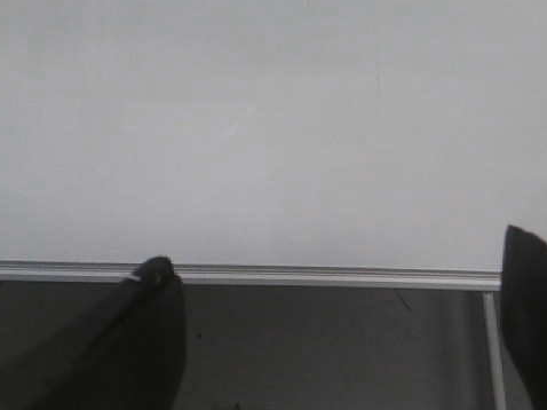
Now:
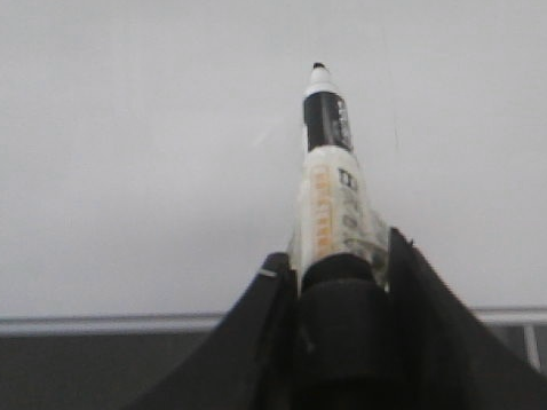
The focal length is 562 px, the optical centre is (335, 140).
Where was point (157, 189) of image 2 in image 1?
[127, 126]
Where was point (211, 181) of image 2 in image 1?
[184, 120]
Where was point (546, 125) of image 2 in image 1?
[528, 77]
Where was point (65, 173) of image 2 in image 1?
[30, 102]
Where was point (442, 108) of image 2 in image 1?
[426, 52]
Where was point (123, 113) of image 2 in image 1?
[95, 38]
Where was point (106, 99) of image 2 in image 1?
[79, 20]
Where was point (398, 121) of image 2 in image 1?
[381, 65]
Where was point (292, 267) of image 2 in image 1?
on the gripper
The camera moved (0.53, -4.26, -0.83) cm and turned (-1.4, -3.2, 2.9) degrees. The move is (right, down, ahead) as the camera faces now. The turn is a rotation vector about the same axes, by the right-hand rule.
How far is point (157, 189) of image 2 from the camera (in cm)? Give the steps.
Same point in image 1: (127, 126)
Lens distortion: small
With the camera's turn undone = (127, 126) rotated by (1.4, 3.2, -2.9) degrees = (161, 122)
Disparity in y = 122 - 189 = -67 px
Pixels from centre = 122 - 140 = -18 px
Depth = (focal length * move down - pixels from centre * move ahead) / disparity = (562 * (-4.26) - (-18) * (-0.83)) / (-67) = (-2394.12 - 14.94) / (-67) = -2409.06 / (-67) = 36.0 cm
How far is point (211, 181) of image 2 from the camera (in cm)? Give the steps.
Same point in image 1: (184, 120)
Lens distortion: small
With the camera's turn undone = (184, 120) rotated by (1.4, 3.2, -2.9) degrees = (216, 113)
Disparity in y = 113 - 181 = -68 px
Pixels from centre = 113 - 140 = -27 px
Depth = (focal length * move down - pixels from centre * move ahead) / disparity = (562 * (-4.26) - (-27) * (-0.83)) / (-68) = (-2394.12 - 22.41) / (-68) = -2416.53 / (-68) = 35.5 cm
